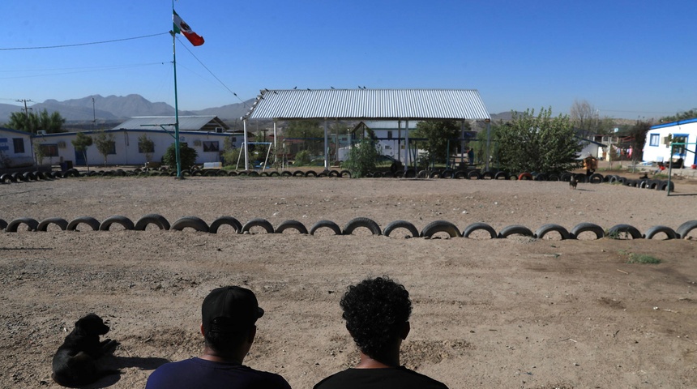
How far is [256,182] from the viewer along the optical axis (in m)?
22.0

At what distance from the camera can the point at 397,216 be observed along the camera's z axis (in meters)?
12.6

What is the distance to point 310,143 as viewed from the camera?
46562mm

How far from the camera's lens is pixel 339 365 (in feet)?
14.2

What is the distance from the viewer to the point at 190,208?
14.0m

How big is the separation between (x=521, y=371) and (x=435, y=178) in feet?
69.8

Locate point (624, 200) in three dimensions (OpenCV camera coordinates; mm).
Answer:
(8604, 190, 15750)

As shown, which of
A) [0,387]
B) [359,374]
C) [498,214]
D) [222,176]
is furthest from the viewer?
[222,176]

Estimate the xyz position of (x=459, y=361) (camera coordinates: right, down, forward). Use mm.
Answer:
(971, 1462, 4434)

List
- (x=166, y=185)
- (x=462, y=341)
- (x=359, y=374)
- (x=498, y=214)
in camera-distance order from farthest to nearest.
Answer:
(x=166, y=185) → (x=498, y=214) → (x=462, y=341) → (x=359, y=374)

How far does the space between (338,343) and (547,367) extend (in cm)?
185

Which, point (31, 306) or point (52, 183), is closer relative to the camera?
point (31, 306)

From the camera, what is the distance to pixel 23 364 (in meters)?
4.34

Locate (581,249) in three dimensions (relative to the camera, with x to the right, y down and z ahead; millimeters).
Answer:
(3910, 918, 8477)

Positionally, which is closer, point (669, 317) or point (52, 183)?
point (669, 317)

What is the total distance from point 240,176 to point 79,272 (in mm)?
18848

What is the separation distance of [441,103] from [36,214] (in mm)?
26006

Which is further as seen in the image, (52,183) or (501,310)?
(52,183)

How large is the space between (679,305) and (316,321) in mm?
4205

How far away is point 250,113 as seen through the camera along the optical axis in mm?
32531

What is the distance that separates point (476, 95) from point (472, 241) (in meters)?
27.9

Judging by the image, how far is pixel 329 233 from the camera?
32.4 feet

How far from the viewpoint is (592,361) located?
438 centimetres
